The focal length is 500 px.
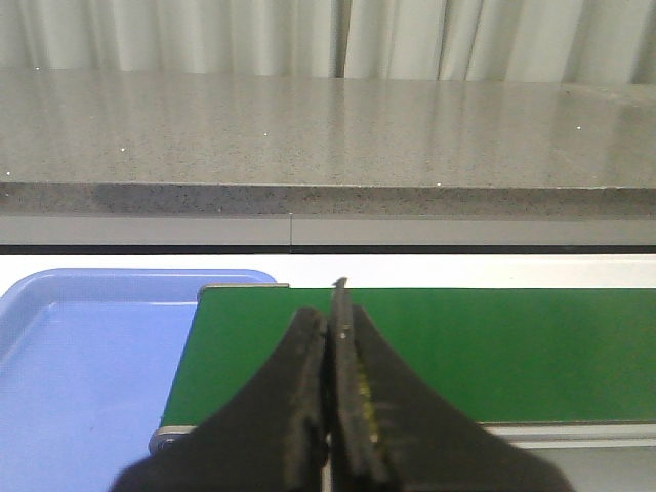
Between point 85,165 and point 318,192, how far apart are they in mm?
287

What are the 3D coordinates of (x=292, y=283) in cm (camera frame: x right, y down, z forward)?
(-4.1, 6.9, 57.3)

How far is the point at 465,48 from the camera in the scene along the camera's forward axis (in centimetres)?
111.0

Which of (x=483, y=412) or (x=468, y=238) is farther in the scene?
(x=468, y=238)

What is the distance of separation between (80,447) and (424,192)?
41.9 cm

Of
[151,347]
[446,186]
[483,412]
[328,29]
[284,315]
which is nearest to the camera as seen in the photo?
[483,412]

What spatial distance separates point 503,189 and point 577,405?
0.304m

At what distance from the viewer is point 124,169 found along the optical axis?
1.992 ft

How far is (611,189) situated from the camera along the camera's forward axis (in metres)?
0.597

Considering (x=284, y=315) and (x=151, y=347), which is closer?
(x=284, y=315)

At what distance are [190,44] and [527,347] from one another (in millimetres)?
949

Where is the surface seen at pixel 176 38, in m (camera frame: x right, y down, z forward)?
(-0.330, -0.400, 1.097)

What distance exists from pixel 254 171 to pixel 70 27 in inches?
28.71

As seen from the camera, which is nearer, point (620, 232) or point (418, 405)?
point (418, 405)

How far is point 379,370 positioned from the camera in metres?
0.085

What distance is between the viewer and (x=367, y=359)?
0.291ft

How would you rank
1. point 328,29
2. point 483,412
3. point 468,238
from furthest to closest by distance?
point 328,29, point 468,238, point 483,412

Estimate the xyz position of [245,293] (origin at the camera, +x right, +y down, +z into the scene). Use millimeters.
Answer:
(-72, 61, 433)

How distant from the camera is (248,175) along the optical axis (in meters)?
0.603

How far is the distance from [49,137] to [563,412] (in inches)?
27.42

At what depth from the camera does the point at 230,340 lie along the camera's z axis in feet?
1.252

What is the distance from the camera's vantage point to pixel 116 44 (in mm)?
1089

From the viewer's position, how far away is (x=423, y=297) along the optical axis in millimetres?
435
